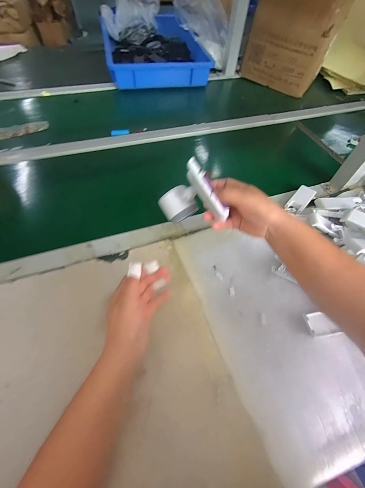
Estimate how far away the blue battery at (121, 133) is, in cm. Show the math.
Edge pixels: (110, 133), (129, 131)
True size ≈ 5.8 cm
Apparent size = √((129 − 110)² + (133 − 131)²) = 19 px
Focal length ≈ 230 px
Distance from the camera = focal length × true size / apparent size = 230 × 5.8 / 19 = 70.2 cm
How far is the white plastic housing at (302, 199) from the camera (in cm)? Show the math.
Edge pixels: (310, 188), (289, 212)
True size ≈ 7.6 cm
Apparent size = √((310 − 289)² + (212 − 188)²) = 32 px
Distance from the camera = focal length × true size / apparent size = 230 × 7.6 / 32 = 54.6 cm
